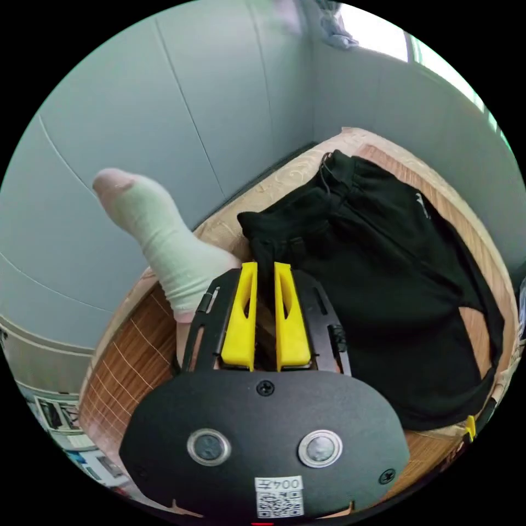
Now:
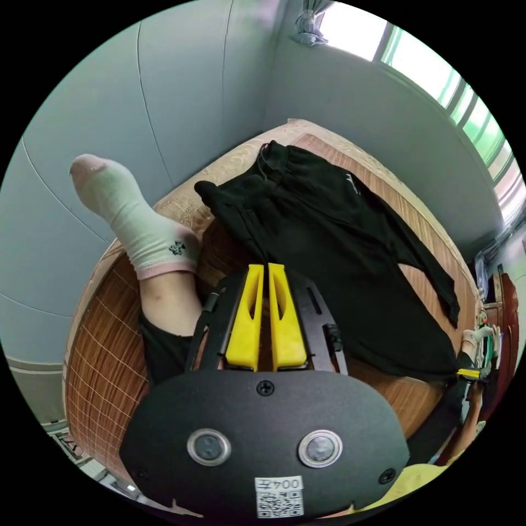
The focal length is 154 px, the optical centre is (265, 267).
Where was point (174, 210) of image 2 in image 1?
[224, 234]
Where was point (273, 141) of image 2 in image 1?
[336, 150]
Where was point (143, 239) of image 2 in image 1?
[181, 276]
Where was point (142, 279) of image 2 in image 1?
[179, 321]
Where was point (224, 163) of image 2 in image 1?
[283, 178]
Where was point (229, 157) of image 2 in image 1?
[288, 171]
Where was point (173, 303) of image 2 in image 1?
hidden
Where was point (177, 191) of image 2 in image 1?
[227, 210]
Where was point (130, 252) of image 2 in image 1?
[164, 288]
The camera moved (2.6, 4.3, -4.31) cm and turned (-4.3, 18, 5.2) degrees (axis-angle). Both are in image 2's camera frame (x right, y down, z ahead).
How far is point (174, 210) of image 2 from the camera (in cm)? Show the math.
Same point in image 1: (224, 234)
Lens distortion: too large to triangulate
Depth by eye ≈ 24.7 cm
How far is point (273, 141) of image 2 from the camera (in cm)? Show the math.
Same point in image 1: (336, 150)
Lens distortion: too large to triangulate
Depth by eye ≈ 34.4 cm
